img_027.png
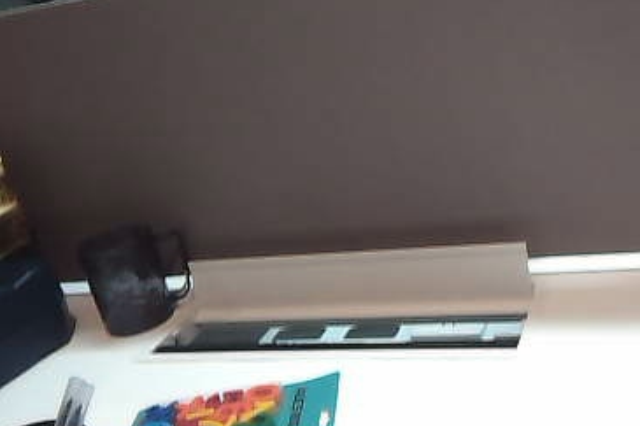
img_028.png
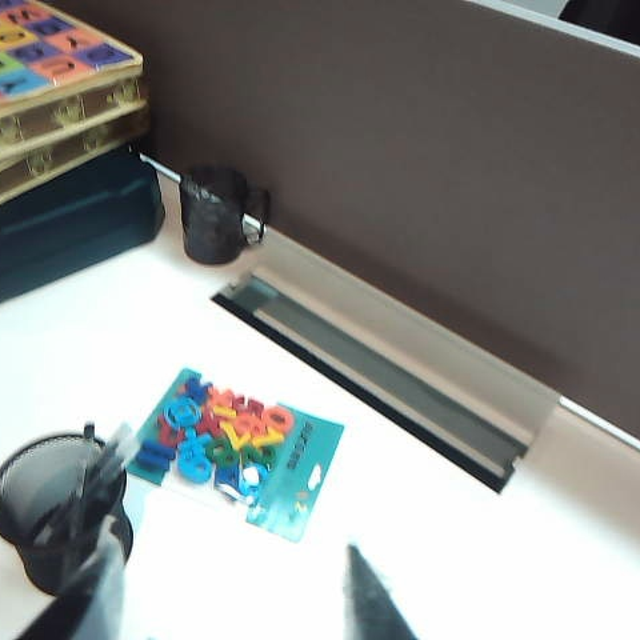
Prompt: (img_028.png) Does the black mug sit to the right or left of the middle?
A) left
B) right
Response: A)

